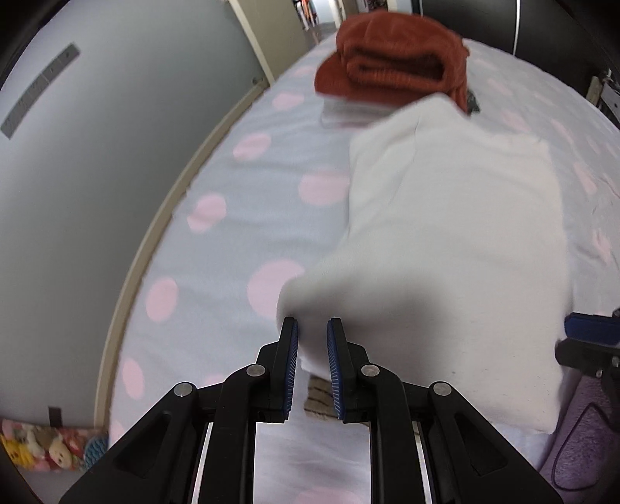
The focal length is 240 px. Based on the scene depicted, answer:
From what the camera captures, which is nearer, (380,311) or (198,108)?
(380,311)

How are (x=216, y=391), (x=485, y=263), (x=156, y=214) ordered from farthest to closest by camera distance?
(x=156, y=214), (x=485, y=263), (x=216, y=391)

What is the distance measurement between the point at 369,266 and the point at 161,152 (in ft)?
3.850

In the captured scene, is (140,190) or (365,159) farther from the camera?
(140,190)

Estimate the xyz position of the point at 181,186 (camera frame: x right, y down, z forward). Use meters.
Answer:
(-0.680, -0.399, 1.076)

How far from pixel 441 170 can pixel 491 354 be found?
5.06 inches

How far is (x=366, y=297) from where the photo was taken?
0.398ft

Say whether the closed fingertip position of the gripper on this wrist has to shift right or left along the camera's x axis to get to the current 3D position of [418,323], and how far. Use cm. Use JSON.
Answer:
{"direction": "right", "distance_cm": 5.5}

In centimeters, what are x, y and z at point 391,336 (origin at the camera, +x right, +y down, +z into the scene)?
(4.1, 3.8, 11.5)

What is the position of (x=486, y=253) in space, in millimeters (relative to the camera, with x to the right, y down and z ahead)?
(108, -5, 118)

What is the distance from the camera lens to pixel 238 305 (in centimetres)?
26.3

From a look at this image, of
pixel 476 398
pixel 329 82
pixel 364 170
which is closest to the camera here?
pixel 476 398

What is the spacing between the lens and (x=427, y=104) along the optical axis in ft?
0.575

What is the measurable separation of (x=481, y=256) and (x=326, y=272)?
0.096m

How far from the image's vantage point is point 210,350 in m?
0.251

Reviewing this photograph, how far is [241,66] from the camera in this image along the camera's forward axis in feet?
3.396

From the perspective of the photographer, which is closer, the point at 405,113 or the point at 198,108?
the point at 405,113

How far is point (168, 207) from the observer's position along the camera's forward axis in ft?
3.418

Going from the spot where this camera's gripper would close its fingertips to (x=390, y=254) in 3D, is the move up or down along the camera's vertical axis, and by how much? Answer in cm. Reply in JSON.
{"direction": "up", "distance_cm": 3.9}

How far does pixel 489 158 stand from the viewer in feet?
0.478

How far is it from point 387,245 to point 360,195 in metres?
0.051

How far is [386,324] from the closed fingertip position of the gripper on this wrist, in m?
0.042

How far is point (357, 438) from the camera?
0.595 ft

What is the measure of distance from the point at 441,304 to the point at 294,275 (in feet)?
0.560

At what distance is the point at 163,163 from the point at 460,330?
4.058 ft

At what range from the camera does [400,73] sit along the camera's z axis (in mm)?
210

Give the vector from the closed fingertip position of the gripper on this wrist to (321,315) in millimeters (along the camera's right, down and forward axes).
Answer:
(6, -7, -9)
